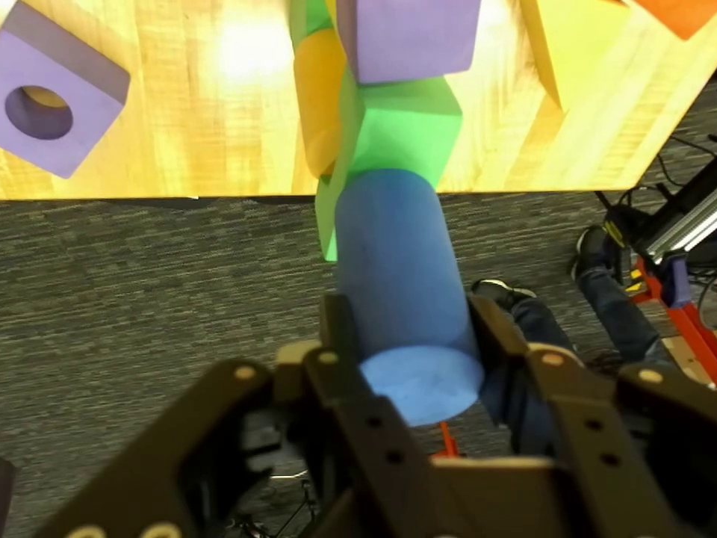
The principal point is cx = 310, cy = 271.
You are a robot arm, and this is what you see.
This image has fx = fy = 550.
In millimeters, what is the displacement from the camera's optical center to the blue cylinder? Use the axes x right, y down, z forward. 26, 2, 158
